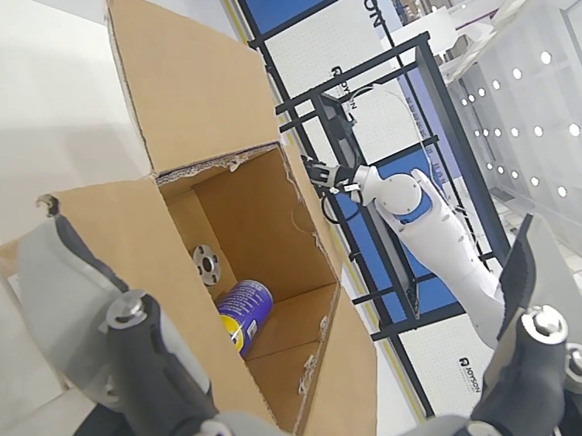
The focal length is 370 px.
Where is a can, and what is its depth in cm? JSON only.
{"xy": [246, 305], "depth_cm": 46.2}
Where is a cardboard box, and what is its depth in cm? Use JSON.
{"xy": [226, 183], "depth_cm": 53.1}
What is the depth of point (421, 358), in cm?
318.9
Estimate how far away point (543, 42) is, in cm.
524.3
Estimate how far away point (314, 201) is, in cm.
59.1
